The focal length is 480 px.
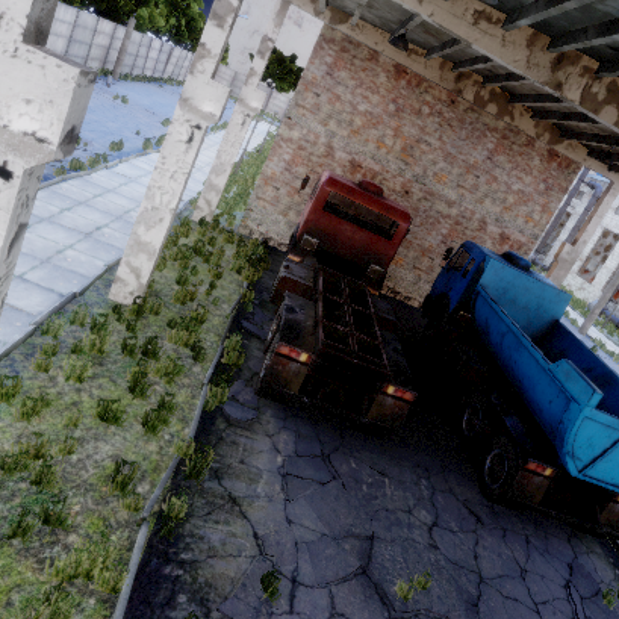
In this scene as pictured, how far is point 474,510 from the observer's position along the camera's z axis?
915cm

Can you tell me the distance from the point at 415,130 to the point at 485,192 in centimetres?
352

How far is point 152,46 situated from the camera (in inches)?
1742

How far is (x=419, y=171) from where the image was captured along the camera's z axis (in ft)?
55.2

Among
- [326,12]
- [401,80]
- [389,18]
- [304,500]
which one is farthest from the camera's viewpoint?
[401,80]

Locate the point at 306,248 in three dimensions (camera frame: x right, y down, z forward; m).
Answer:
(-0.02, -1.81, 14.07)

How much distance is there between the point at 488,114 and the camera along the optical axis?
1591cm

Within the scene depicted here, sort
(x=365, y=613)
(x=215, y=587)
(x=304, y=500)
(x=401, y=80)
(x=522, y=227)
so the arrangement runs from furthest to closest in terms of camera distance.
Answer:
(x=522, y=227) → (x=401, y=80) → (x=304, y=500) → (x=365, y=613) → (x=215, y=587)

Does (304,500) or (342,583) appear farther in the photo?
(304,500)

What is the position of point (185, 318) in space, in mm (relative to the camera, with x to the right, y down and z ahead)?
(-2447, 128, 10321)

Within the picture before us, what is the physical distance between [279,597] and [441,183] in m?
14.4

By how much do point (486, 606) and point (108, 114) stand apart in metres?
26.9

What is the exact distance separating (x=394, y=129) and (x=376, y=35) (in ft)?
10.1

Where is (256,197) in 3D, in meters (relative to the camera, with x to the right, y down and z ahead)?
(-1.80, -4.06, 17.36)

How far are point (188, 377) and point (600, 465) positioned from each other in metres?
7.53

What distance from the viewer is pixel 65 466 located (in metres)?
6.78

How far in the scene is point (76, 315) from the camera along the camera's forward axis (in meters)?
9.40

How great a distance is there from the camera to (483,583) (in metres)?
7.73

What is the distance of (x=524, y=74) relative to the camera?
28.2 feet

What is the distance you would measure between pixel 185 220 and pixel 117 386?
8591 millimetres

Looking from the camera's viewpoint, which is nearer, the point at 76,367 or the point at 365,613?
the point at 365,613

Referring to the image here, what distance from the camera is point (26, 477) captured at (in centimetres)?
646

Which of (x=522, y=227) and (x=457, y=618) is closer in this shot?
(x=457, y=618)
